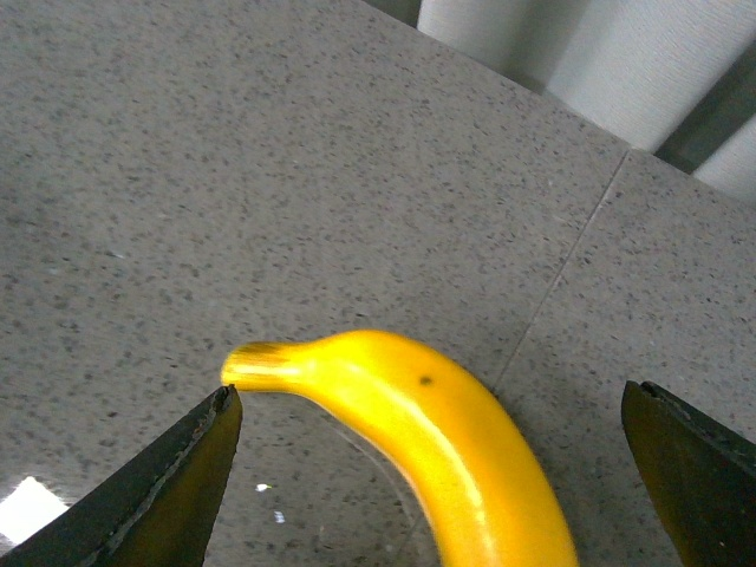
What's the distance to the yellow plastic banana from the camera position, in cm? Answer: 12.6 centimeters
